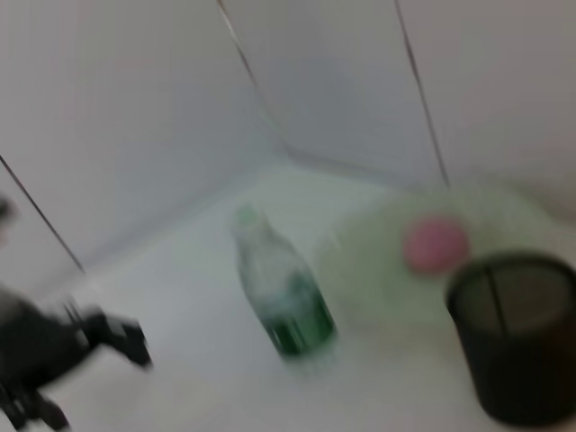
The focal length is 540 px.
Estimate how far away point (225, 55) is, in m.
0.902
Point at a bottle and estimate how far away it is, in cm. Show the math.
Position in the image: (279, 283)
Endpoints: (247, 296), (305, 263)
Apparent span = sqrt((305 - 247)**2 + (296 - 263)**2) = 67 px
Physical span ~ 5.8 cm
Distance from the camera = focal length * physical span / apparent span = 540 * 5.8 / 67 = 46.7 cm
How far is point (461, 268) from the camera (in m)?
0.542
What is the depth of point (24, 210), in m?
0.820
